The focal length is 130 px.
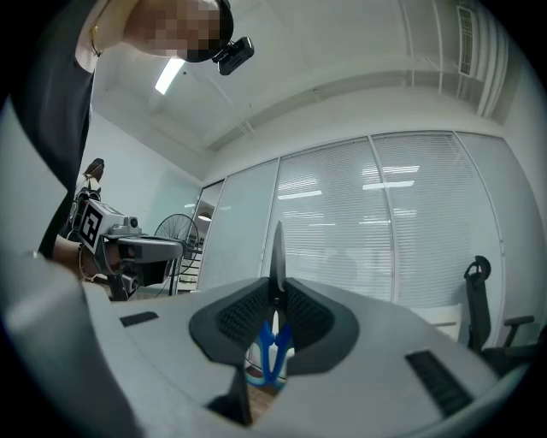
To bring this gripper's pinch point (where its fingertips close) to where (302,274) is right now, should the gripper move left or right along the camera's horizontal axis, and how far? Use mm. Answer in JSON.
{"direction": "right", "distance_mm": 213}

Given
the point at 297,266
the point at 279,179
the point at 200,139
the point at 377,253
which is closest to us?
the point at 377,253

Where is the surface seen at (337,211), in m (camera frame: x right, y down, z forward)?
(0.498, -0.022, 0.992)

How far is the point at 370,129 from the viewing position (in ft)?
3.368

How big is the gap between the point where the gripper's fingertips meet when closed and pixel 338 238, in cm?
95.2

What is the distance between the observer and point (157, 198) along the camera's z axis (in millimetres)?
1770

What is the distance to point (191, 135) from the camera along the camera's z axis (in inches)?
92.37

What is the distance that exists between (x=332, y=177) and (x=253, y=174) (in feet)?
3.429

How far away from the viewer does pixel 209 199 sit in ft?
7.587

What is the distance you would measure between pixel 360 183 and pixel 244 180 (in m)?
1.407

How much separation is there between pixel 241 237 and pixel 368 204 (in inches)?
49.42

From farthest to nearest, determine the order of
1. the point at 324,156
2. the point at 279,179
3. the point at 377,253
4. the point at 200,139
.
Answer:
the point at 200,139 → the point at 279,179 → the point at 324,156 → the point at 377,253

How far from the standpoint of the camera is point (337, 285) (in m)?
0.801

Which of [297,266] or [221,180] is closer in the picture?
[297,266]

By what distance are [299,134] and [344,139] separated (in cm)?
61.3

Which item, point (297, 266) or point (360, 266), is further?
point (297, 266)

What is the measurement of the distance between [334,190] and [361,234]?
44.1 cm

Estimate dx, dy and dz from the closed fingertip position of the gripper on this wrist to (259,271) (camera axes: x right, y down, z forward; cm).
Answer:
(-14.8, 47.4, 101.4)

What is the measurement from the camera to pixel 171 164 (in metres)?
2.007

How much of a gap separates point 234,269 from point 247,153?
1.762 m

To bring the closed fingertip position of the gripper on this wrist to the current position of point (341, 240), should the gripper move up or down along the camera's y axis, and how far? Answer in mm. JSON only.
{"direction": "down", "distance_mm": 146}

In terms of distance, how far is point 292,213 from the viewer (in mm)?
1193

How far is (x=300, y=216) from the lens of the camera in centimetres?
114.3

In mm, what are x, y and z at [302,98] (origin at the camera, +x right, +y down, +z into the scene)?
(428, -1907, 1675)

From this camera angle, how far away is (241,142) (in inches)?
91.46

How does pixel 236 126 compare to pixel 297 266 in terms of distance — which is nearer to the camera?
pixel 297 266

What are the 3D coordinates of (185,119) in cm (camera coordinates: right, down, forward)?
(-190.4, -200.6, 200.6)
